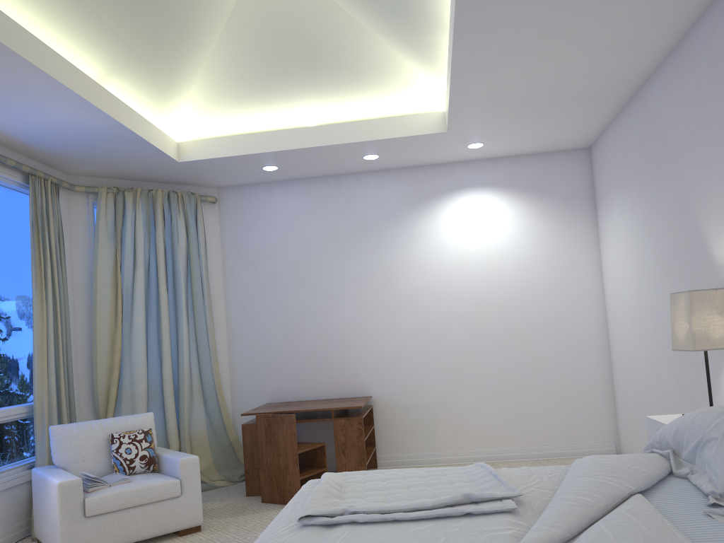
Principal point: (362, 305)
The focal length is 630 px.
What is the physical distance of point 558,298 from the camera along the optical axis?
5.12m

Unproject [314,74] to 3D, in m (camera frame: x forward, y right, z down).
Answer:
(4.34, -0.33, -1.60)

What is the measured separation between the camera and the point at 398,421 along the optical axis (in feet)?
17.1

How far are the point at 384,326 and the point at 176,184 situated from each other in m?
2.12

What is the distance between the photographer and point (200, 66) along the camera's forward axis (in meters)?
4.25

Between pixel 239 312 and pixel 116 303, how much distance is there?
3.39 ft

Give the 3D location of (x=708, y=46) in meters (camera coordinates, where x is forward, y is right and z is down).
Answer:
(2.96, 1.64, -1.23)

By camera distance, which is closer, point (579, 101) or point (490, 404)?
point (579, 101)

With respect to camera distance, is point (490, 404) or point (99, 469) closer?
point (99, 469)

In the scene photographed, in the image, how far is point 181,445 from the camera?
4.95m

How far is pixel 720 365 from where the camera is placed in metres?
3.12

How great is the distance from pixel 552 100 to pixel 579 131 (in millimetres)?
810

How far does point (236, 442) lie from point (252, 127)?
8.48ft

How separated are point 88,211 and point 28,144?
33.2 inches

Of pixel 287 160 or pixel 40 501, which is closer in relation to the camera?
pixel 40 501

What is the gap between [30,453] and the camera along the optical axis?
410 cm

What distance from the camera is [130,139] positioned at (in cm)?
411

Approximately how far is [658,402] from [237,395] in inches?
129

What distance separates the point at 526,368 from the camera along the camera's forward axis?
512 cm

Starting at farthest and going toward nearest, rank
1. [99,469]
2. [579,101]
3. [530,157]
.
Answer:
[530,157], [579,101], [99,469]

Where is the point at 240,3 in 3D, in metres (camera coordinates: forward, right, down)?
(3.92, -0.76, -1.89)

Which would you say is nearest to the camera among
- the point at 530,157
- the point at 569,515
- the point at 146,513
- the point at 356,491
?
the point at 569,515

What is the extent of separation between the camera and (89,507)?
11.1 feet
